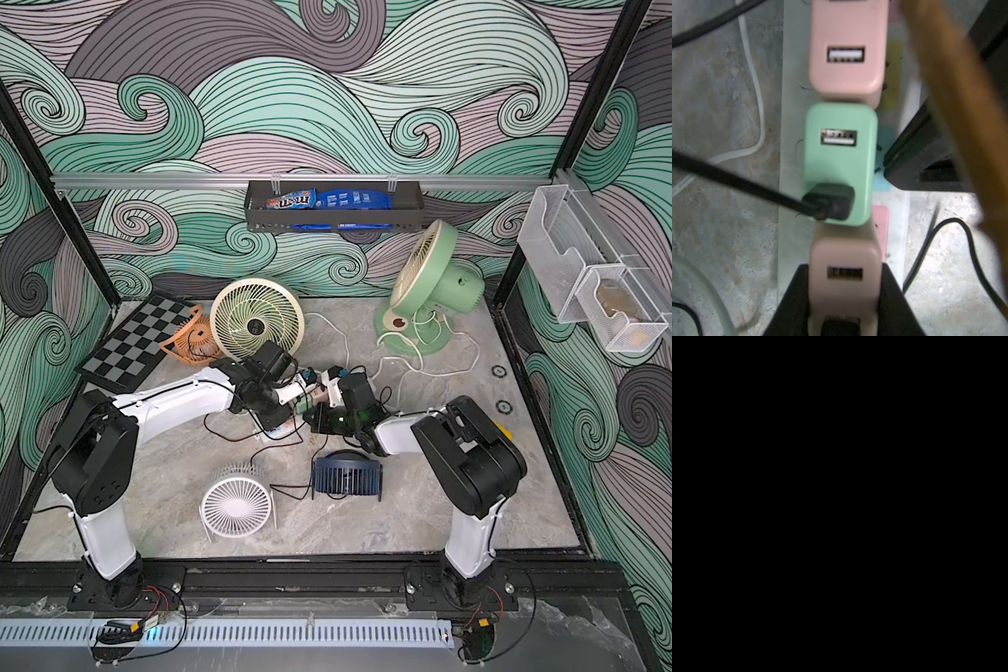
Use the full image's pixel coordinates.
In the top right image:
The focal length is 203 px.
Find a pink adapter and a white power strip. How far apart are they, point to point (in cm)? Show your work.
Pink adapter: pixel (848, 43), depth ~ 6.5 cm
White power strip: pixel (789, 100), depth ~ 11.5 cm
Difference across the image ~ 3.2 cm
Depth difference = 11.5 - 6.5 = 5.0 cm
Total distance = sqrt(difference across the image**2 + depth difference**2) = sqrt(3.2**2 + 5.0**2) = 5.9 cm
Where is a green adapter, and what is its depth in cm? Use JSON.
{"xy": [840, 162], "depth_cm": 6.9}
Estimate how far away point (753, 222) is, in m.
0.156
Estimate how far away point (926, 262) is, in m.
0.145
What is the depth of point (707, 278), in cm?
16.6
